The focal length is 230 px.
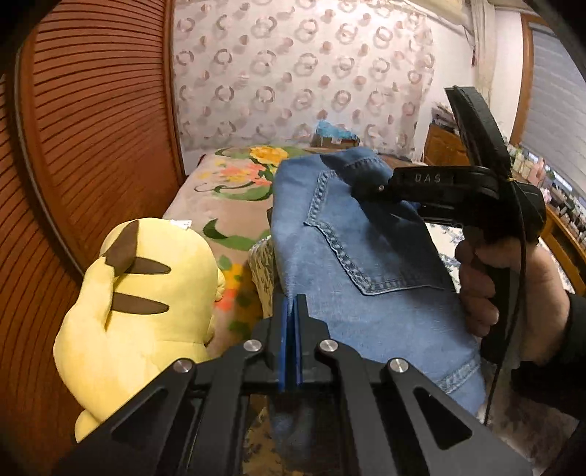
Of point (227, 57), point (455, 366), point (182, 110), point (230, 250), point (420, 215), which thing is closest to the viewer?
point (455, 366)

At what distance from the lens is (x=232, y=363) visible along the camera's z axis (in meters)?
0.067

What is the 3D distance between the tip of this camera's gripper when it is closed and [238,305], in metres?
0.332

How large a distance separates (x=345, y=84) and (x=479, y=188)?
1893 mm

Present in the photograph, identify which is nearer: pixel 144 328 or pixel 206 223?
pixel 144 328

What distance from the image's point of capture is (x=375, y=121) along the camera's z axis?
166.7 cm

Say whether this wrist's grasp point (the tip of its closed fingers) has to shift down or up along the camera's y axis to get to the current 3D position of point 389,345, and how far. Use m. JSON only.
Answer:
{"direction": "down", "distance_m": 0.027}

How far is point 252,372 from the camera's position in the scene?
6.8 cm

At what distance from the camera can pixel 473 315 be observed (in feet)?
0.398

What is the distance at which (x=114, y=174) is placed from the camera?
44.6 centimetres

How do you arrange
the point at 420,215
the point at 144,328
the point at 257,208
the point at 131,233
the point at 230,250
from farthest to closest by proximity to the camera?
the point at 257,208 > the point at 230,250 > the point at 131,233 > the point at 144,328 > the point at 420,215

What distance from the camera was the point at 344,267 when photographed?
0.159 meters

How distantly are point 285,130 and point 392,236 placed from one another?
1.809 m

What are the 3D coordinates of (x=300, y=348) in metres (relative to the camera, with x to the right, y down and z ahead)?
(0.004, 0.040, 0.080)

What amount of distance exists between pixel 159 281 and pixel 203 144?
178.4 centimetres

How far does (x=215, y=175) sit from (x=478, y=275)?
917mm

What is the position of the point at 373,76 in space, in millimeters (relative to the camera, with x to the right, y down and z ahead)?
(678, -1383, 1393)

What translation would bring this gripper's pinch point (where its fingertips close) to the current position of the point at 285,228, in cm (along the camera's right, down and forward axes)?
(-0.4, -4.7, 4.7)

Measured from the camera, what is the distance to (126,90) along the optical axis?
0.403m

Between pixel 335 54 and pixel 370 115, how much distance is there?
24.42 inches

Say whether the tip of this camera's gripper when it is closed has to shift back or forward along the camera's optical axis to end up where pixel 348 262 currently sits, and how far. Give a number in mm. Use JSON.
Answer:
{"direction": "forward", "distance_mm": 31}

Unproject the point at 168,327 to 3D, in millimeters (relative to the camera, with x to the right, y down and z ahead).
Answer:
(-175, 121, 271)

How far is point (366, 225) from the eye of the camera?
0.611ft

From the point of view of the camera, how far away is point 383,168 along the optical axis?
187mm

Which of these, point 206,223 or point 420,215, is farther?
point 206,223

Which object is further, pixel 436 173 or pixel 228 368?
pixel 436 173

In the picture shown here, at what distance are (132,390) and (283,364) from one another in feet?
0.752
